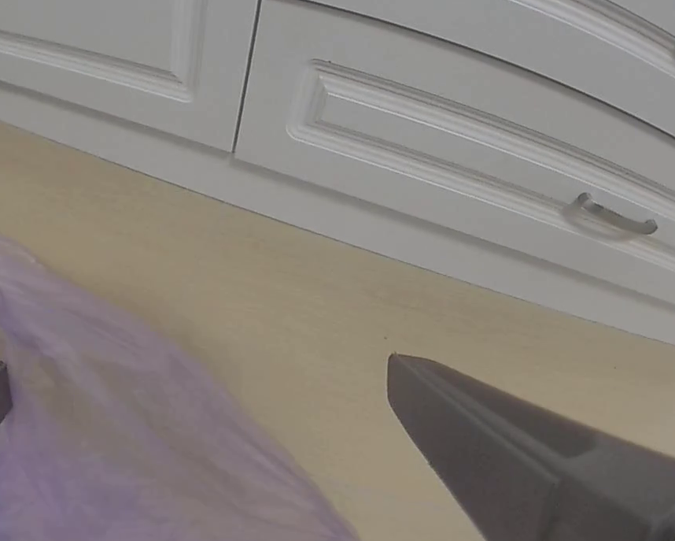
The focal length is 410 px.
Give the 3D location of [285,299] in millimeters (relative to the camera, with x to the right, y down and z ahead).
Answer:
(-53, 31, 432)

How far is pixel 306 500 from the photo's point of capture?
32.3 centimetres

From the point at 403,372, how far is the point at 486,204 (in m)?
0.354

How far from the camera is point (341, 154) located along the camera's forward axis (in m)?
0.396

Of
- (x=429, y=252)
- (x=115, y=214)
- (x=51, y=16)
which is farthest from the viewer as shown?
(x=429, y=252)

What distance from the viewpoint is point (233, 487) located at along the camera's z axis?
295 millimetres

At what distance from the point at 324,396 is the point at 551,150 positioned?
0.990 feet

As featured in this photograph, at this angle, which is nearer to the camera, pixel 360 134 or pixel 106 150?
pixel 360 134

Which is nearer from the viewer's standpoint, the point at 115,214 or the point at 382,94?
the point at 382,94

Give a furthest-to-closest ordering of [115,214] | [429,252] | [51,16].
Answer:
1. [429,252]
2. [115,214]
3. [51,16]

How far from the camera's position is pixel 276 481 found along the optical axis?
1.044ft

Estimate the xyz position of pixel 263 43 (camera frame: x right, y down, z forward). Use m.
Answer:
(-0.055, -0.194, 0.315)

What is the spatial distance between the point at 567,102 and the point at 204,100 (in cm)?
33.7

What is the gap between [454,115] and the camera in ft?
1.168

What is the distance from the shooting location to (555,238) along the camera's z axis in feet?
1.469

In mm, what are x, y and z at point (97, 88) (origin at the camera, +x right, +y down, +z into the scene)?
(-254, -193, 357)

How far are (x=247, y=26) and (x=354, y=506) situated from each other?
0.412 m

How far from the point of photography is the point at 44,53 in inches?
12.91

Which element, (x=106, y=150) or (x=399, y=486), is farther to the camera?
(x=106, y=150)

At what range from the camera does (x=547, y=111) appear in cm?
34.1

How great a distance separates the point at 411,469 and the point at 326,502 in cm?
8.3

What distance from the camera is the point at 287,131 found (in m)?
0.383

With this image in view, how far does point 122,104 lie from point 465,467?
44.0cm
